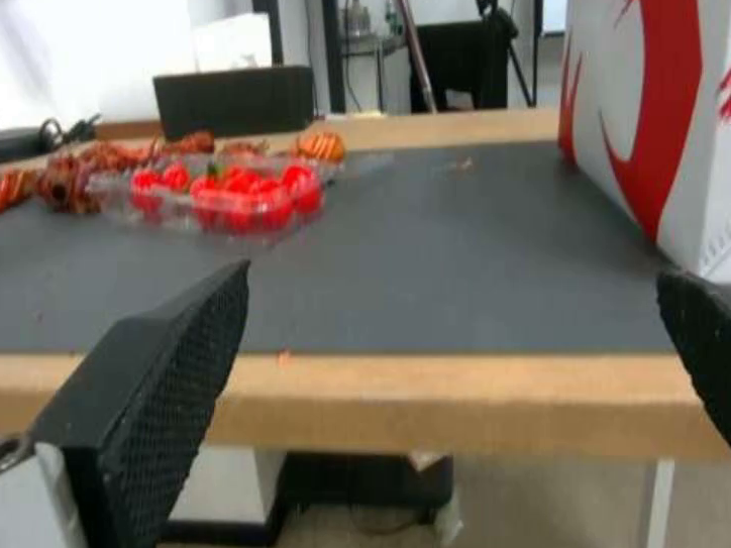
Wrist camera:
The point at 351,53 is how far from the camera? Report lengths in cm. 181.0 cm.
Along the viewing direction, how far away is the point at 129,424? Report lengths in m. 0.077 m.
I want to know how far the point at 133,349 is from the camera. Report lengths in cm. 8.9 cm.
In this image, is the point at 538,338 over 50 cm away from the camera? No.
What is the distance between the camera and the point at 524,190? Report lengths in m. 0.408 m.
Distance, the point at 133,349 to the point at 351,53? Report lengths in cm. 182.9 cm.
